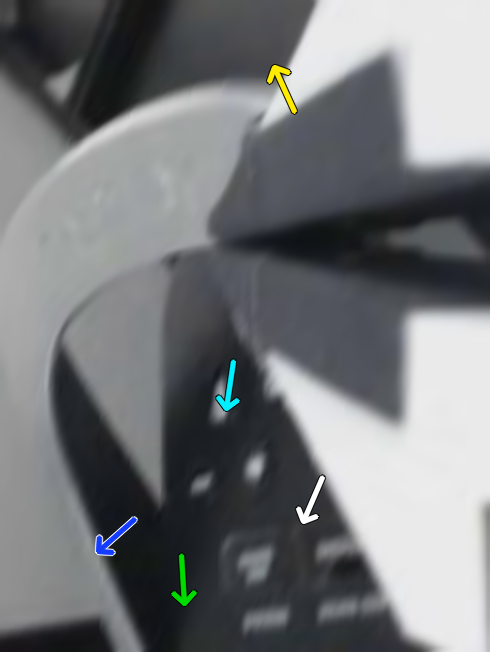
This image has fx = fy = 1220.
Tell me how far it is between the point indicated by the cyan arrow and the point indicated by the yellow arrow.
463 mm.
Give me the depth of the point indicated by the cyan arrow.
225 mm.
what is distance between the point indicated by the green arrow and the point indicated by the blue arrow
19 mm.
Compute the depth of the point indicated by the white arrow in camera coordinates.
207 mm.
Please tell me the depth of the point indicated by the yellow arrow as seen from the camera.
661 mm.
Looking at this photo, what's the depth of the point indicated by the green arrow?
229 mm.
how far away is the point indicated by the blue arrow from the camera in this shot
223 mm.
